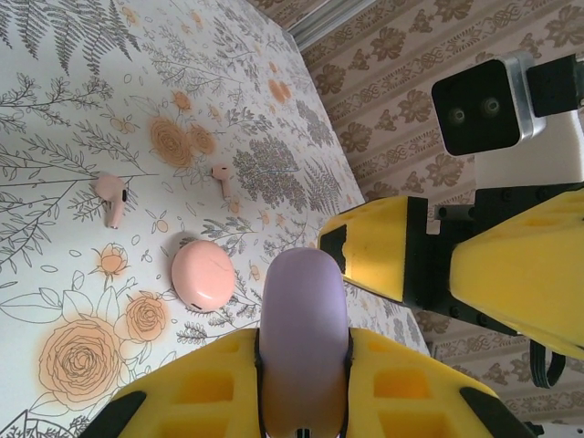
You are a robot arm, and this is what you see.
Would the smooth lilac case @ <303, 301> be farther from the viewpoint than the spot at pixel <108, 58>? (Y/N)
N
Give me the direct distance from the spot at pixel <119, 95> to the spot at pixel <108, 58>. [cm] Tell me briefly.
Best guess: 3.1 cm.
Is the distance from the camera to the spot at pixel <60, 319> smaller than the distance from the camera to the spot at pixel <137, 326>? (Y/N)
Y
